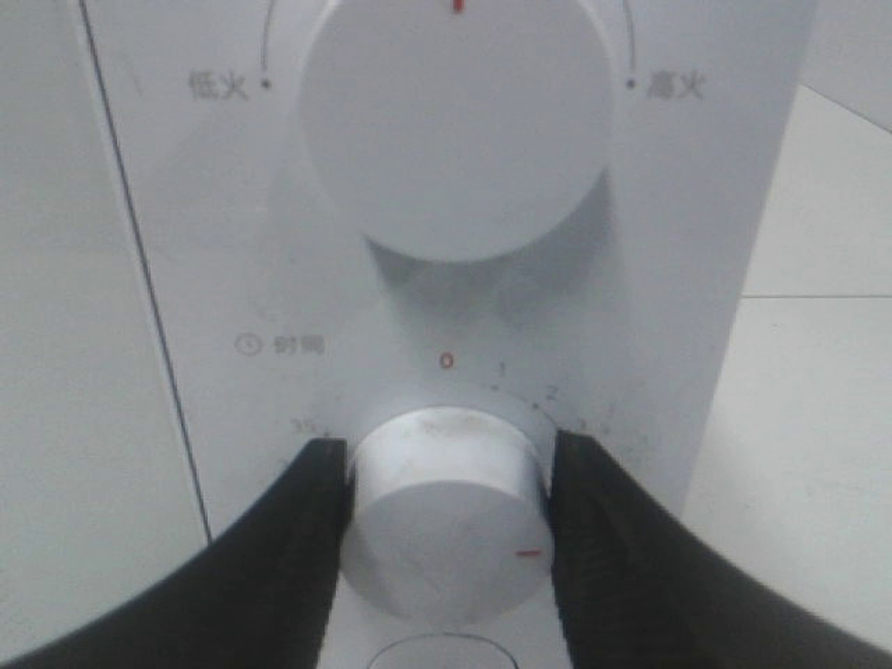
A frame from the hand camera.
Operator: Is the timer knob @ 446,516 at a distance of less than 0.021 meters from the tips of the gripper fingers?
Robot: Yes.
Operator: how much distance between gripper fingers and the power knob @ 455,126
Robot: Roughly 2.6 inches.
